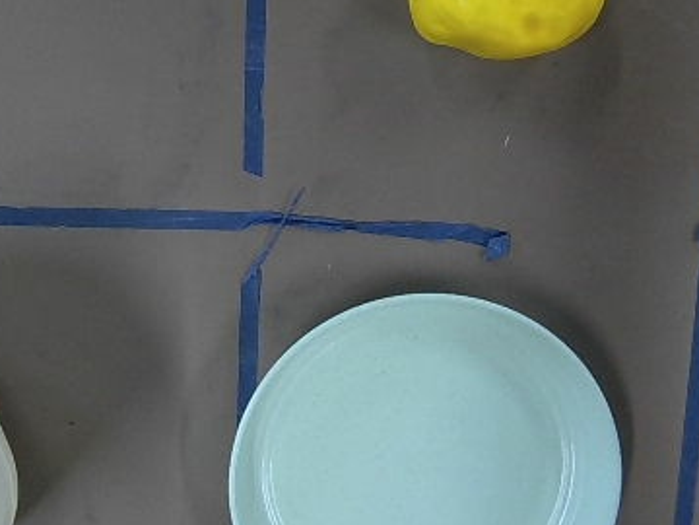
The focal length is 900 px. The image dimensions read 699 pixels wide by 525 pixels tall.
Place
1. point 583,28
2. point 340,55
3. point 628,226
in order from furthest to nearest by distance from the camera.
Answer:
point 628,226, point 340,55, point 583,28

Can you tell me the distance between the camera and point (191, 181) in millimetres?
446

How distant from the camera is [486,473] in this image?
0.48 m

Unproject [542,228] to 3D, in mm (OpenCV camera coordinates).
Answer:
(98, -18, 469)

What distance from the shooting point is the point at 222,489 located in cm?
47.6

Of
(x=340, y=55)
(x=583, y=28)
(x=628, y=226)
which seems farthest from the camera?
(x=628, y=226)

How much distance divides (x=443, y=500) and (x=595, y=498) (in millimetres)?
76

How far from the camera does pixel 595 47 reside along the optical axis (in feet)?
1.49

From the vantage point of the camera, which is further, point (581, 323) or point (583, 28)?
point (581, 323)

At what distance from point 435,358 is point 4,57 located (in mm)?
263

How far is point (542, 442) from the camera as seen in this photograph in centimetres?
47.9

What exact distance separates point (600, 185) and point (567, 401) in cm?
11.0

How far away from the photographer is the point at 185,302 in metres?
0.46

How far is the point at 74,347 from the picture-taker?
1.492 feet

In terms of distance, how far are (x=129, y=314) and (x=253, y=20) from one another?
0.529 ft

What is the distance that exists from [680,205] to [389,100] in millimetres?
158

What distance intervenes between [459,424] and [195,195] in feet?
0.59

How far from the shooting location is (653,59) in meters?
0.46

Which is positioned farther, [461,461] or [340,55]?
[461,461]

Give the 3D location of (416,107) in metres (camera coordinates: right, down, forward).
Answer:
(0.033, -0.077, 0.451)

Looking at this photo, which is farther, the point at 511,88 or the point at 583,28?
the point at 511,88

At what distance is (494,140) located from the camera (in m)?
0.46

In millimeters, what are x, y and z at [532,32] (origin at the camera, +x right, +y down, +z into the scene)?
(81, -102, 403)
